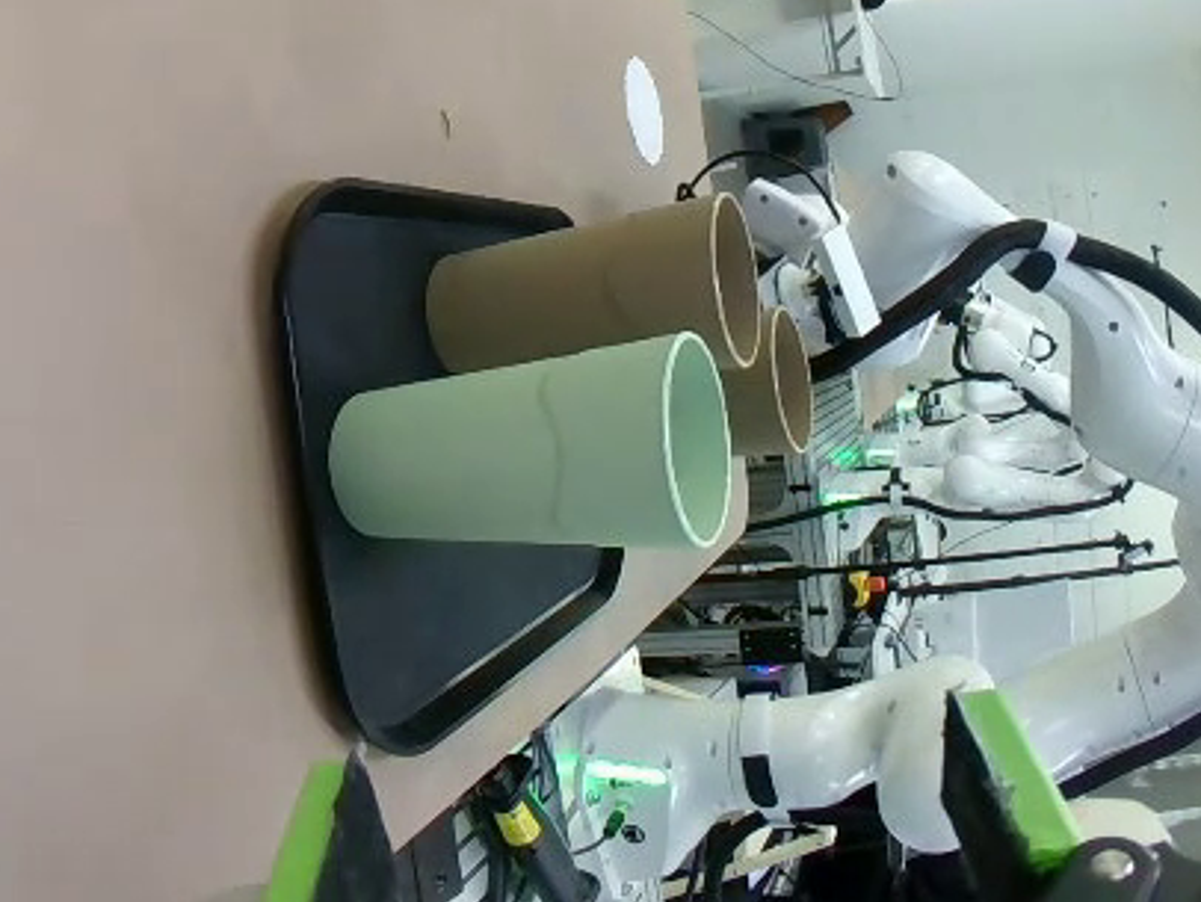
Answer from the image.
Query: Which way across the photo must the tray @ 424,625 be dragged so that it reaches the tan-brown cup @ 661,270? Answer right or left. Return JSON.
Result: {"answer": "right"}
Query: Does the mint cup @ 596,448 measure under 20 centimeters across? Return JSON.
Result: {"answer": true}
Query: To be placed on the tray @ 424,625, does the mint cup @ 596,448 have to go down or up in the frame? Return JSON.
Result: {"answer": "down"}
